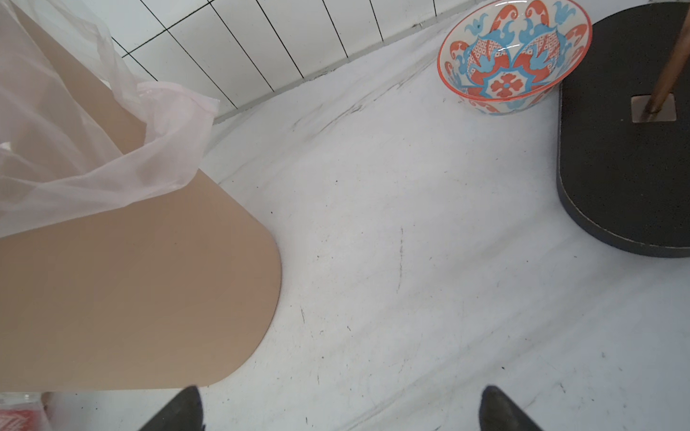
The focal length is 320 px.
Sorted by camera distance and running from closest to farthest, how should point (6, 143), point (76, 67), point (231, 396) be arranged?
point (6, 143) → point (76, 67) → point (231, 396)

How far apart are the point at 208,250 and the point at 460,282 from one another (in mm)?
212

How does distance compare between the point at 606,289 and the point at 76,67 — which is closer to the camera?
the point at 76,67

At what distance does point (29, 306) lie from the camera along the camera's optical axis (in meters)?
0.158

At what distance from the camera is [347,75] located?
1.516 ft

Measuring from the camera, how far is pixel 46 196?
13.3 cm

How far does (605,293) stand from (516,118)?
172 mm

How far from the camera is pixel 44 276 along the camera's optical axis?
0.160 metres

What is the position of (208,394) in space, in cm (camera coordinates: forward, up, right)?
(32.5, -17.2, -14.1)

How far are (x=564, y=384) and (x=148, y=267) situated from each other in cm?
29.1

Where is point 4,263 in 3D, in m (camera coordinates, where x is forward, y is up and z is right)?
(0.145, -0.021, -0.157)

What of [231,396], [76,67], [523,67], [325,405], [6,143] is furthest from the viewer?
[523,67]

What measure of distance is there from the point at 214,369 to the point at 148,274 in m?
0.133

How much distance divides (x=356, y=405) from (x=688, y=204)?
280 millimetres

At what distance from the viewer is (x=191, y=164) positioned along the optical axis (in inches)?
7.39

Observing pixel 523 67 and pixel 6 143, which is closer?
pixel 6 143

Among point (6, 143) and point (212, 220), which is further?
point (212, 220)

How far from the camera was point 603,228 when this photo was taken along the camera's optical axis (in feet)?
0.776

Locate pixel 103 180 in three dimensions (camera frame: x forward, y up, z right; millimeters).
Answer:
(150, 15, -114)

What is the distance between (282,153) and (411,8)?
257mm

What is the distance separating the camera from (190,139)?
18.9 cm

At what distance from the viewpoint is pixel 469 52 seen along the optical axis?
0.344 m

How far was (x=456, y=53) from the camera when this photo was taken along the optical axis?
0.337 m
